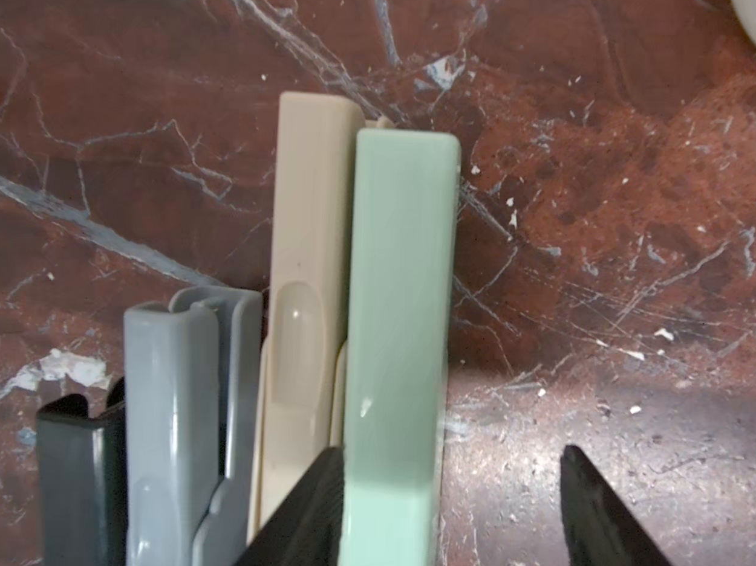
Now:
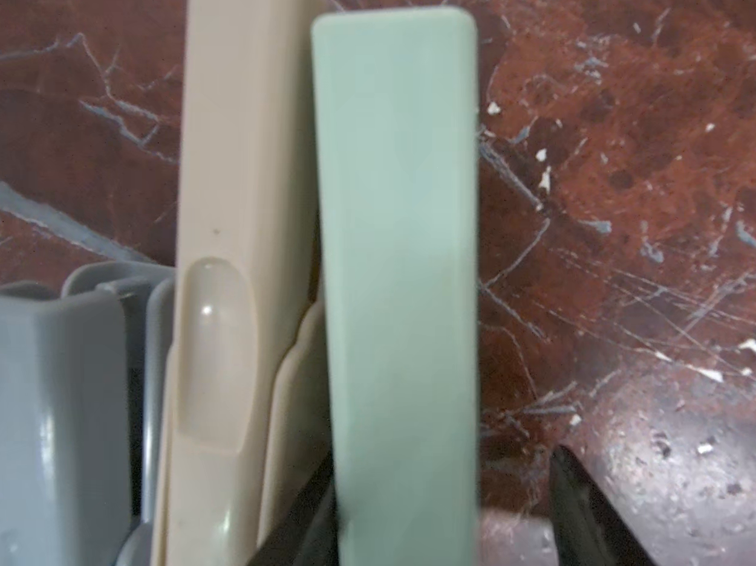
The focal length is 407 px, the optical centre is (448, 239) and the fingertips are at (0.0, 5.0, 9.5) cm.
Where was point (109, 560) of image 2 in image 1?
[205, 503]
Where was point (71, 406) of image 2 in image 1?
[188, 389]
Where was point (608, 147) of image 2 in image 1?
[556, 196]
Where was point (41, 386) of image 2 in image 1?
[171, 374]
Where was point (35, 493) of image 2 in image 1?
[163, 449]
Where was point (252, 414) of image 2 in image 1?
[322, 387]
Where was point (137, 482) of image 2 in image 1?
[223, 448]
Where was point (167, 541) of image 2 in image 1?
[262, 481]
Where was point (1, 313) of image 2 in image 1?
[146, 323]
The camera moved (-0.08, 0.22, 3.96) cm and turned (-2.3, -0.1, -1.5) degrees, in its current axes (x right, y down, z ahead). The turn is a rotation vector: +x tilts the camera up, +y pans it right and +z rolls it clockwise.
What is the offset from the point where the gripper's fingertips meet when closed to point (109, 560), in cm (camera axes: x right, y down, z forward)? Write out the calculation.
Same point in image 1: (205, 503)
Lens distortion: small
With the camera's turn undone = (205, 503) rotated by (2.3, 0.1, 1.5) degrees = (205, 474)
Parallax in x = 205 - 109 = 96 px
Pixels from centre = 205 - 448 = -243 px
Depth = (focal length × move right - pixels from centre × move ahead) / parallax = (407 × (-0.08) - (-243) × 3.96) / 96 = (-32.56 - (-962.28)) / 96 = 929.72 / 96 = 9.7 cm
Right of the camera ≈ -8.1 cm
Down from the camera ≈ 7.2 cm
Offset = (right, down, depth) - fingertips = (-8.1, 7.2, 9.7) - (0.0, 5.0, 9.5) = (-8.1, 2.2, 0.2) cm
Between the fingers? no
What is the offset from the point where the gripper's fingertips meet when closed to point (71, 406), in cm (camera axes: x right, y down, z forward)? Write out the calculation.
Same point in image 1: (188, 389)
Lens distortion: small
With the camera's turn undone = (188, 389) rotated by (2.3, 0.1, 1.5) degrees = (189, 364)
Parallax in x = 189 - 71 = 118 px
Pixels from centre = 189 - 448 = -259 px
Depth = (focal length × move right - pixels from centre × move ahead) / parallax = (407 × (-0.08) - (-259) × 3.96) / 118 = (-32.56 - (-1025.64)) / 118 = 993.08 / 118 = 8.4 cm
Right of the camera ≈ -7.9 cm
Down from the camera ≈ 3.3 cm
Offset = (right, down, depth) - fingertips = (-7.9, 3.3, 8.4) - (0.0, 5.0, 9.5) = (-7.9, -1.7, -1.1) cm
Between the fingers? no
